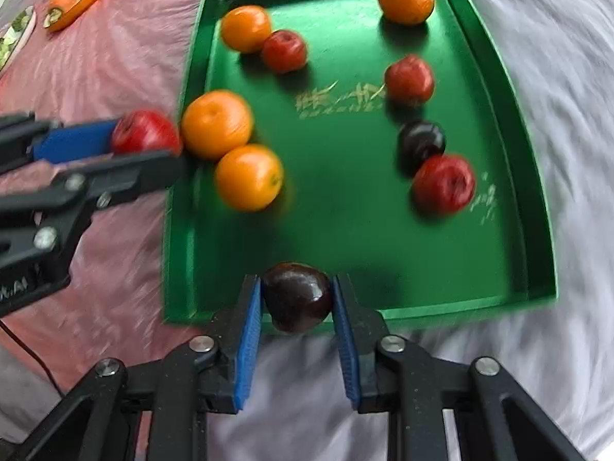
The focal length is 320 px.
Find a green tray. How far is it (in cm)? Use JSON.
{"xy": [340, 215], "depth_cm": 18.5}
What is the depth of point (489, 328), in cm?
14.4
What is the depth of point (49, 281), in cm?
6.4
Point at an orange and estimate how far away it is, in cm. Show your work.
Pixel: (249, 173)
Edges: (218, 191), (281, 166)
Apparent size = √((281 - 218)² + (191 - 166)²) = 68 px
Physical size ≈ 3.9 cm
Distance from the camera = focal length · physical size / apparent size = 320 · 3.9 / 68 = 18.4 cm
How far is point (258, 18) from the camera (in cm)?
20.7
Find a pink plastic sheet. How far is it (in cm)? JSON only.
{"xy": [120, 59], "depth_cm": 25.7}
